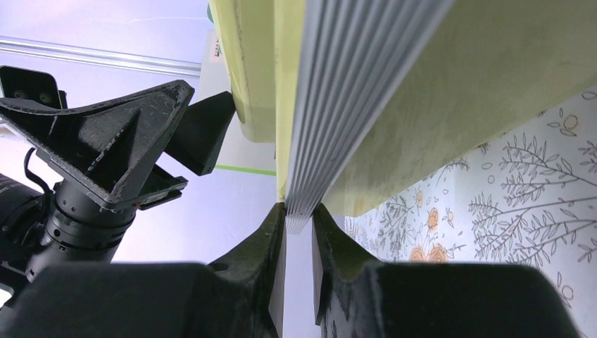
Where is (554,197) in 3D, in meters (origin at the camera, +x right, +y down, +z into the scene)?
(0.131, 0.013, 0.156)

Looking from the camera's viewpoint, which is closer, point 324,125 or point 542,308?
point 542,308

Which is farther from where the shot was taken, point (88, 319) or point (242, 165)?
point (242, 165)

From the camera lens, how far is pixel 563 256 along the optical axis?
146 mm

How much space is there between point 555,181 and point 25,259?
0.372m

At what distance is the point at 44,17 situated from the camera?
73.0 centimetres

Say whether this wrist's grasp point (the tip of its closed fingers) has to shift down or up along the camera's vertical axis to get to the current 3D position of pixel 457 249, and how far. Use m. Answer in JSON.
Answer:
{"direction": "down", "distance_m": 0.042}

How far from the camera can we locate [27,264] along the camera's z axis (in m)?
0.243

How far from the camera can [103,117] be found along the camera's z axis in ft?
0.630

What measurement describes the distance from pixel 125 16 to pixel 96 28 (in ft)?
0.255

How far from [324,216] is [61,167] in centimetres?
16.6

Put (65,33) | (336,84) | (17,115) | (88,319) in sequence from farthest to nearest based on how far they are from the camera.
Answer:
(65,33)
(17,115)
(336,84)
(88,319)

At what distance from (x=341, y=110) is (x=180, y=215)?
755 millimetres

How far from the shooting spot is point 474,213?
0.721 ft

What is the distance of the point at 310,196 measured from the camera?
110 millimetres

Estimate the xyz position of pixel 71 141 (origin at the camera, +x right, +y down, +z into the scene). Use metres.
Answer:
(-0.147, -0.020, 0.192)

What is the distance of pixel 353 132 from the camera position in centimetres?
7.0

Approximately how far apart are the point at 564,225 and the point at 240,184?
0.672 m

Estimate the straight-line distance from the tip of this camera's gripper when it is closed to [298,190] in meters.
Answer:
0.045

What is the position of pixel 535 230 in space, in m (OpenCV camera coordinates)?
(0.128, 0.032, 0.165)

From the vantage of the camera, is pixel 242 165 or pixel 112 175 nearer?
pixel 112 175

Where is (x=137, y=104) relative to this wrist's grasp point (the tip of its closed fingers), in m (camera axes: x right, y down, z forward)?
(-0.101, -0.060, 0.038)

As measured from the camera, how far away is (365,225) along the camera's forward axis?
0.501 metres

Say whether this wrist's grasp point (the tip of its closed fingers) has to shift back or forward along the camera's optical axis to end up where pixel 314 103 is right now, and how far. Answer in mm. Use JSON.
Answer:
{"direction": "back", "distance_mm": 87}

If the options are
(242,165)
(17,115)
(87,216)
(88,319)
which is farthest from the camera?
(242,165)

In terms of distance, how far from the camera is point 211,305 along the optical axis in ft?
0.105

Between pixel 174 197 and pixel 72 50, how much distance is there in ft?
2.412
